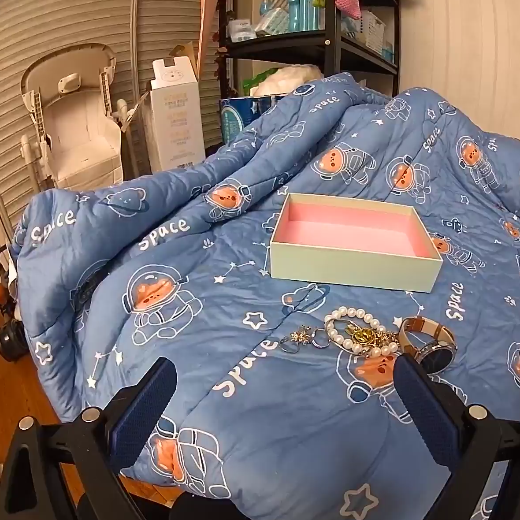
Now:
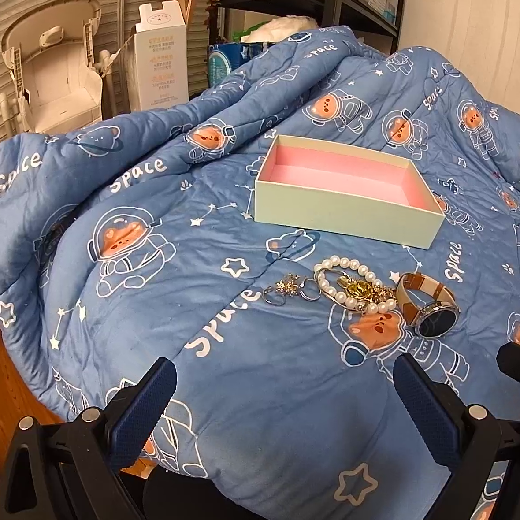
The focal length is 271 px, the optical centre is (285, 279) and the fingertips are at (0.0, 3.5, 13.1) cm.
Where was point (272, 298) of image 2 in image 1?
[287, 347]
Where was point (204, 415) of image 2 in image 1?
[229, 445]
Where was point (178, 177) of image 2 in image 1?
[200, 236]
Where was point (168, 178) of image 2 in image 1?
[191, 237]
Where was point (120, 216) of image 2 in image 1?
[151, 273]
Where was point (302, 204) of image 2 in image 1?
[313, 261]
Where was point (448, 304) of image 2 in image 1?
[445, 343]
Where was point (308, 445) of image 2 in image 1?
[318, 469]
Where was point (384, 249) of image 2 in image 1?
[389, 296]
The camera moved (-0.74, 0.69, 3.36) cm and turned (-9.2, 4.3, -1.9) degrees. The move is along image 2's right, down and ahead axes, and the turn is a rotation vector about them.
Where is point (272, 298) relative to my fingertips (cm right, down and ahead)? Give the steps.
Match in image 1: (287, 347)
Lens distortion: small
Corrected for the turn = (287, 347) rotated by (9.2, -4.3, 1.9) degrees = (265, 302)
Disparity in x = 265 - 272 = -7 px, too small to triangulate
Estimated depth ≈ 20.9 cm
Right of the camera = (x - centre x) × depth / focal length = (272 - 285) × 20.9 / 271 = -1.0 cm
Down from the camera = (y - centre y) × depth / focal length = (298 - 279) × 20.9 / 271 = 1.5 cm
Offset = (right, down, depth) - fingertips = (-1.0, 1.5, 20.9) - (0.0, 3.5, 13.1) = (-1.0, -2.0, 7.8) cm
Would the fingertips close on that exact spot? no
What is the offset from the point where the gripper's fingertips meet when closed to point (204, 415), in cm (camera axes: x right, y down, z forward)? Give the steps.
Match in image 1: (229, 445)
Lens distortion: too large to triangulate
Estimated depth ≈ 14.1 cm
Right of the camera ≈ -4.8 cm
Down from the camera ≈ 8.0 cm
Offset = (right, down, depth) - fingertips = (-4.8, 8.0, 14.1) - (0.0, 3.5, 13.1) = (-4.8, 4.5, 1.0) cm
Would the fingertips close on that exact spot? no
